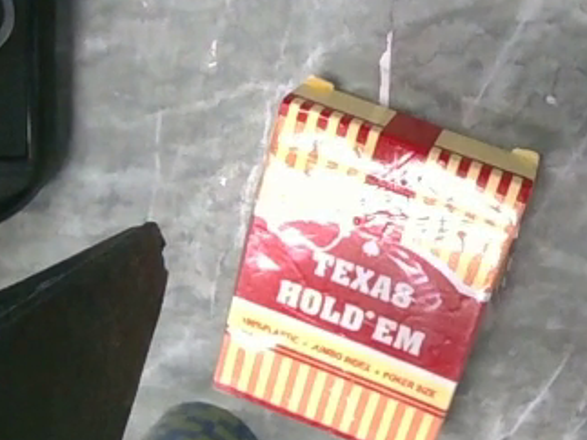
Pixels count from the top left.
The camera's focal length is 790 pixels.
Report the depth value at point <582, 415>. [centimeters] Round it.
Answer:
22 centimeters
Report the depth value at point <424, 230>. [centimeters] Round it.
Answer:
19 centimeters
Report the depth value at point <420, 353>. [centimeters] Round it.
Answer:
21 centimeters
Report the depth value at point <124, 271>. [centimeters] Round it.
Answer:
14 centimeters
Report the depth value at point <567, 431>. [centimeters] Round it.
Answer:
23 centimeters
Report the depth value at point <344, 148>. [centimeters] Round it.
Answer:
19 centimeters
